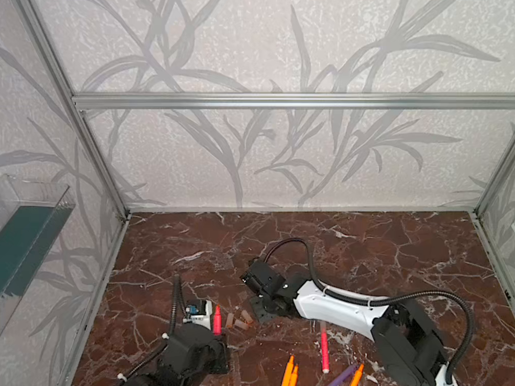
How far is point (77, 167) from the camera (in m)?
1.034
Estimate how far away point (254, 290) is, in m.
0.793
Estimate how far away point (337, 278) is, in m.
1.073
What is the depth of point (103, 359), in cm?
91.6
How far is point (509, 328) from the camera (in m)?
0.973
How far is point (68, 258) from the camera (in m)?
0.991
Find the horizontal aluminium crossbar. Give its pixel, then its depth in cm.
(81, 101), 95.5 cm
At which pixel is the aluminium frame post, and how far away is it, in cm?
(65, 86), 91.5 cm
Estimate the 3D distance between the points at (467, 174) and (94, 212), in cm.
115.0
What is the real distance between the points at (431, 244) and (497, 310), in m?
0.263
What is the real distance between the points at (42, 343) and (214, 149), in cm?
66.5
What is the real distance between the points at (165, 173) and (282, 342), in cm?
63.3
